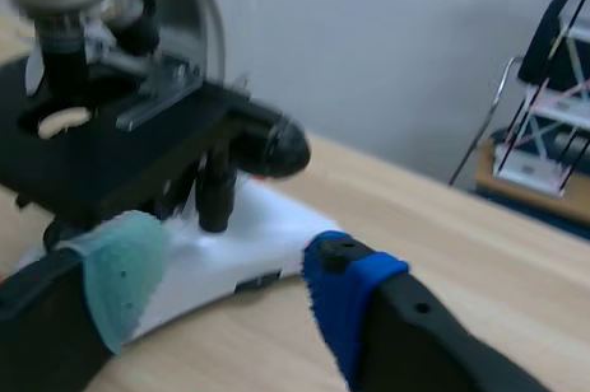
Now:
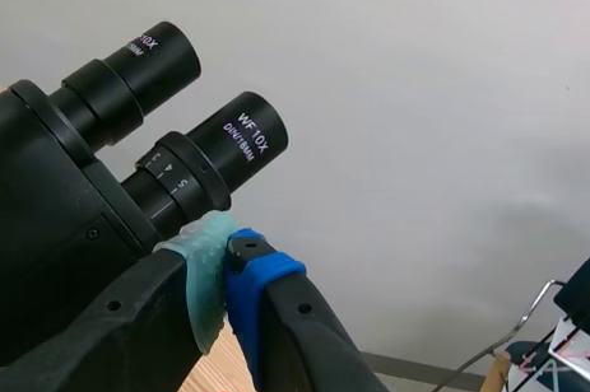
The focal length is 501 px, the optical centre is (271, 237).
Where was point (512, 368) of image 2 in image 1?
[498, 146]
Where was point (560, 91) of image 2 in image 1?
out of view
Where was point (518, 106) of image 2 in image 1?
out of view
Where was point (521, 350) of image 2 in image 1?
[502, 132]
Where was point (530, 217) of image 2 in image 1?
[478, 13]
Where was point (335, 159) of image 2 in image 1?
[290, 10]
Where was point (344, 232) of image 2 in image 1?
[317, 82]
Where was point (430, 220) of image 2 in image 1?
[390, 46]
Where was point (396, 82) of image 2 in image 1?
out of view
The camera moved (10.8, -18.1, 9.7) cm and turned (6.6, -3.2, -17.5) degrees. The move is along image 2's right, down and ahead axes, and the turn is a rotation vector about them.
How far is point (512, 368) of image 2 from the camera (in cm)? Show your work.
Same point in image 1: (498, 146)
Lens distortion: small
Corrected for the turn = (498, 146) rotated by (-6.6, 3.2, 17.5) degrees = (539, 280)
Disparity in y = 280 − 368 = -88 px
Pixels from centre = 280 − 237 = 43 px
Depth = (focal length × move down − pixels from centre × move ahead) ÷ disparity = (501 × (-18.1) − 43 × 9.7) ÷ (-88) = (-9068.1 − 417.1) ÷ (-88) = -9485.2 ÷ (-88) = 107.8 cm
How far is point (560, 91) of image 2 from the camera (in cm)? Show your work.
Same point in image 1: out of view, so can't triangulate
Depth by eye ≈ 98.4 cm
